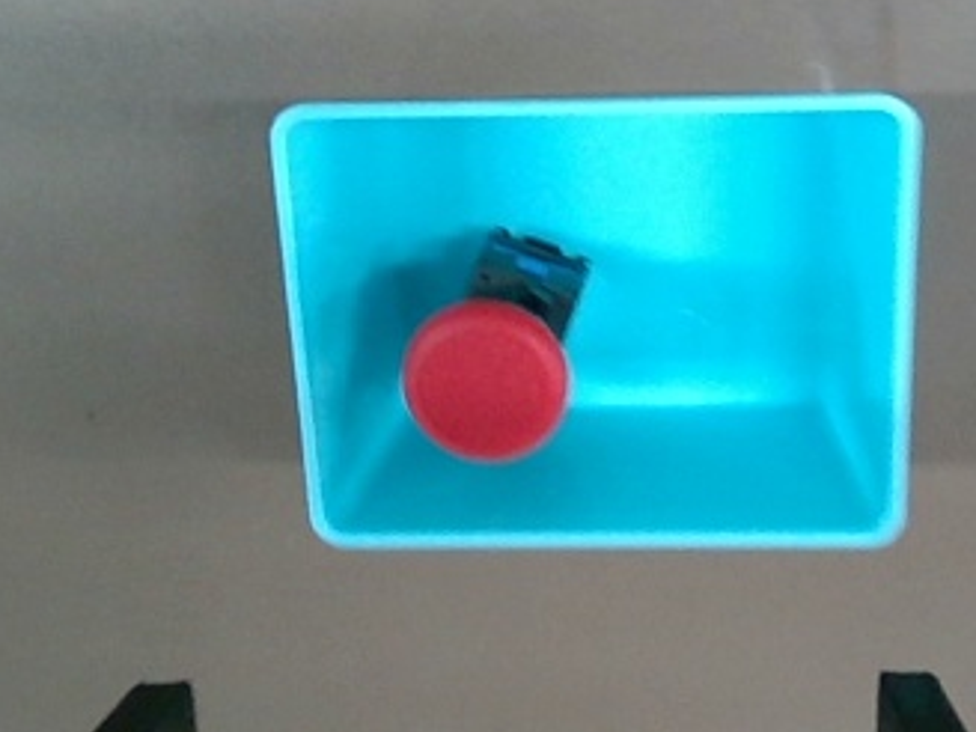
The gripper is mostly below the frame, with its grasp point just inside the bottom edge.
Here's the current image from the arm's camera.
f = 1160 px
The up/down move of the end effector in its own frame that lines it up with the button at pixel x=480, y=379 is 0.029 m up.
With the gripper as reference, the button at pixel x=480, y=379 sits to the left.
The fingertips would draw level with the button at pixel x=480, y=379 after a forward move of 0.097 m.
